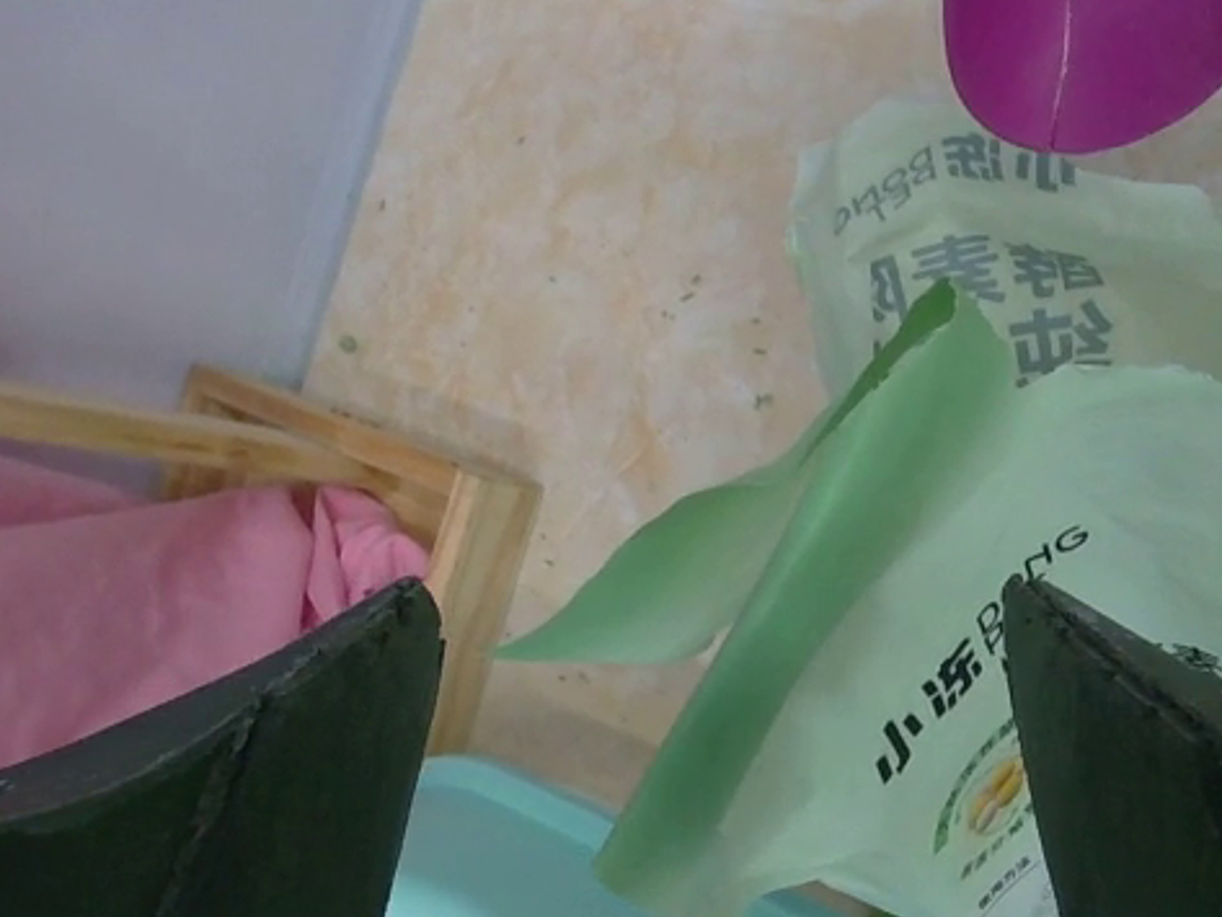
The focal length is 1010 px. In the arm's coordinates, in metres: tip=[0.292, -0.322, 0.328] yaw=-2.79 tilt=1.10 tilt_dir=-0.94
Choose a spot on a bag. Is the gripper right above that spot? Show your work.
Bag: pixel (1143, 414)
Where the gripper would land: (781, 613)
Error right in the picture: about 0.053 m
Error up in the picture: about 0.036 m
Picture right, in the arm's axes = (cos(yaw), sin(yaw)) = (cos(-2.79), sin(-2.79)) = (-0.939, -0.344)
Picture up, in the arm's axes = (-sin(yaw), cos(yaw)) = (0.344, -0.939)
Move = error right * picture right + error up * picture up = 0.053 * (-0.939, -0.344) + 0.036 * (0.344, -0.939) = (-0.037, -0.052) m
New position = tip + move = (0.292, -0.322) + (-0.037, -0.052) = (0.255, -0.374) m
Length of the move = sqrt((-0.037)^2 + (-0.052)^2) = 0.064 m
Lined up (within 0.02 m)? 0.064 >= 0.02, so no
